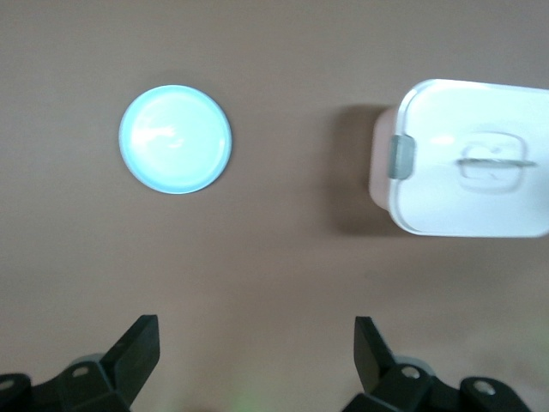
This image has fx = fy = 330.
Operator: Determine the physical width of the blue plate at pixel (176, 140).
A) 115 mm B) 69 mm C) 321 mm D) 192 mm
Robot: D
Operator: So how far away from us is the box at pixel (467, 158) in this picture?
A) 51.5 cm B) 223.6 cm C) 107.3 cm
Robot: A
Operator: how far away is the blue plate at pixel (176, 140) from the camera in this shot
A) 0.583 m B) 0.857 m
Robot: A
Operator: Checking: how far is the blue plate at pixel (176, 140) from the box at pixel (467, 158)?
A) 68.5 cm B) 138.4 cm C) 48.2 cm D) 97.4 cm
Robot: C
